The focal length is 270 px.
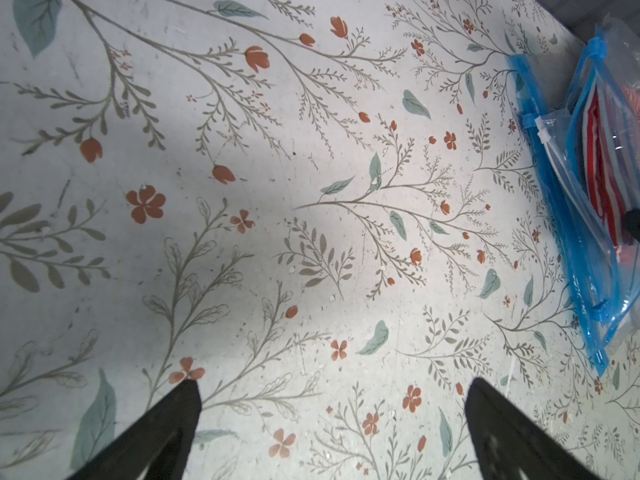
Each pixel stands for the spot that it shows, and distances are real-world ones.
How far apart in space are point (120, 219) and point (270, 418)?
119 millimetres

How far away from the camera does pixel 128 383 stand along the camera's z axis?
0.12 m

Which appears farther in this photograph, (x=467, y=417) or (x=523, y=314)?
(x=523, y=314)

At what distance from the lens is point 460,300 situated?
21.8cm

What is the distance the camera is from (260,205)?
0.519 ft

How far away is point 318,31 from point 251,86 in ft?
0.23

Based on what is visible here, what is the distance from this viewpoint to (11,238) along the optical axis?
114 mm

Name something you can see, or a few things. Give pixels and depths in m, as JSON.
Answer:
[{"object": "bag", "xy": [598, 266], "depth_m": 0.273}]

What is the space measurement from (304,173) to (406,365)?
0.461 ft

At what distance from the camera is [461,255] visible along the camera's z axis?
0.23 m

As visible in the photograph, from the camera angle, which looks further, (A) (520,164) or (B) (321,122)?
(A) (520,164)

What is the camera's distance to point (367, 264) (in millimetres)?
184

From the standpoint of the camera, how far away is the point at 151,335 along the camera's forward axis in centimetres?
12.9

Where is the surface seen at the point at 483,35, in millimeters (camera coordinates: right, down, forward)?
(174, -203, 281)

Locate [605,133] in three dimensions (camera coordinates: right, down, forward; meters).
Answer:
(0.293, -0.103, 0.266)

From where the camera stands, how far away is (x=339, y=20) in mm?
200

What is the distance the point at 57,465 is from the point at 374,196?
199 millimetres

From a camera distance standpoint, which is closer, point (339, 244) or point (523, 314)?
point (339, 244)
